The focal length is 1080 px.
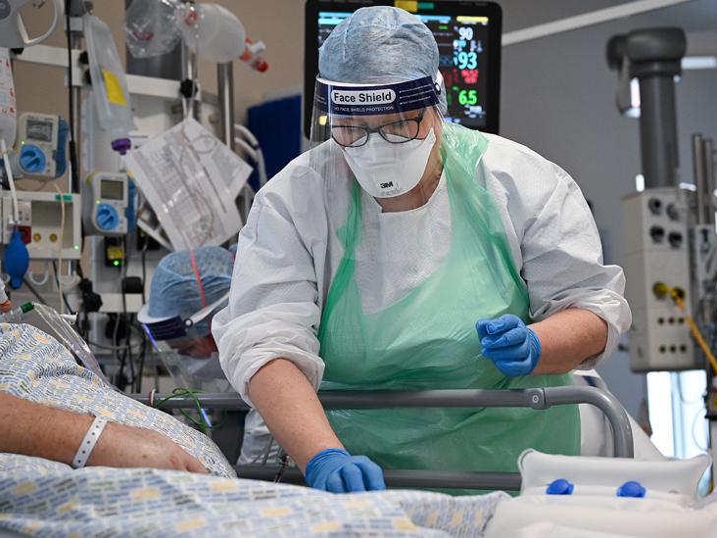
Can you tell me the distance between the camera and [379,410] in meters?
2.18

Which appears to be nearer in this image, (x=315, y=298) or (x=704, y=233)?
(x=315, y=298)

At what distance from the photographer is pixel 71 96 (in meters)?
3.86

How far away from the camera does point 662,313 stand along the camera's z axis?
222 inches

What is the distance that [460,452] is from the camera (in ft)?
6.98

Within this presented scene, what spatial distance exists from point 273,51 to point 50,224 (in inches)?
132

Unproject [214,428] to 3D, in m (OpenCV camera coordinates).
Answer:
(-0.39, 0.44, 2.95)

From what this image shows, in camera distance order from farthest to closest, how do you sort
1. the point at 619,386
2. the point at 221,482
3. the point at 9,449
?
the point at 619,386
the point at 9,449
the point at 221,482

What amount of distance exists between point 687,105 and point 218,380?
7.18 metres

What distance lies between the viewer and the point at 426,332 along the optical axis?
2.01 meters

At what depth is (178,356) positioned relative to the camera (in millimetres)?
3449

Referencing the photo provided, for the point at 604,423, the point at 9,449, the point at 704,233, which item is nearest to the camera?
the point at 9,449

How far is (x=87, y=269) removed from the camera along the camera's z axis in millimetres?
5209

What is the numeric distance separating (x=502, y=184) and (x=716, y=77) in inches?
335

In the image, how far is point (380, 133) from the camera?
1984mm

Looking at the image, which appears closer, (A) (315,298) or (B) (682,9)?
(A) (315,298)

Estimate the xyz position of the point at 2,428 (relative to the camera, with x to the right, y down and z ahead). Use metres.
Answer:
(-0.54, 0.24, 1.64)

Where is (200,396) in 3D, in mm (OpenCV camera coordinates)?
(-357, 288, 2445)

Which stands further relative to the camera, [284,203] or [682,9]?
[682,9]

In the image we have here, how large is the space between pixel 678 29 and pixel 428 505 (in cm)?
608

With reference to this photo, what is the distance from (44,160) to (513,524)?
279 cm

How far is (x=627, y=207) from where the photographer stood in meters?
5.86

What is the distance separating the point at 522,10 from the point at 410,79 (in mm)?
6684
